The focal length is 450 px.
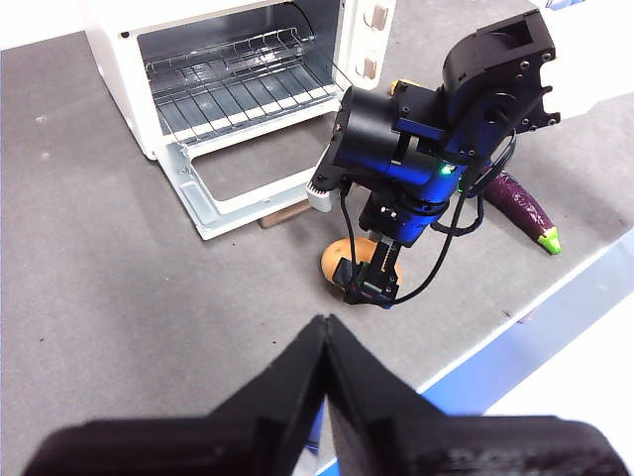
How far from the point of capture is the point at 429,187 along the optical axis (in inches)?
14.35

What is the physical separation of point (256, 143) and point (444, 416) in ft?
2.024

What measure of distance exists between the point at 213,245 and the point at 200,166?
131mm

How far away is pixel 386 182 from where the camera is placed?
0.383m

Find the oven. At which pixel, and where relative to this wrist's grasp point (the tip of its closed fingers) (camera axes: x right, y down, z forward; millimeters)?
(239, 89), offset (-126, -248, 538)

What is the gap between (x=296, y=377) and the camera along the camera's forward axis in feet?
0.301

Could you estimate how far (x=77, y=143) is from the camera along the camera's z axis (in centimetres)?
61.7

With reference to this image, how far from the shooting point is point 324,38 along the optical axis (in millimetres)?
645

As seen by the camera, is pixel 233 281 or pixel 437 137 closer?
pixel 437 137

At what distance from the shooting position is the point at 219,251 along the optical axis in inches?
21.16

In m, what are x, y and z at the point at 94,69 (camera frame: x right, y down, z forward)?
(-0.358, -0.263, 0.706)

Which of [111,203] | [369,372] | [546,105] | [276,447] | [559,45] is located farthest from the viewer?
[111,203]

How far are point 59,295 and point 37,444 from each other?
0.153m

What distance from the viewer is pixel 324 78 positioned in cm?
67.9

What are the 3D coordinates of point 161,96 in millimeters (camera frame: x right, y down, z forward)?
(-228, -200, 635)

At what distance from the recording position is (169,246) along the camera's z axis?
0.536 m

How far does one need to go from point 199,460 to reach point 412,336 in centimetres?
46.4

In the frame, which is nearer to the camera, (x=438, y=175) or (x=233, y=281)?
(x=438, y=175)
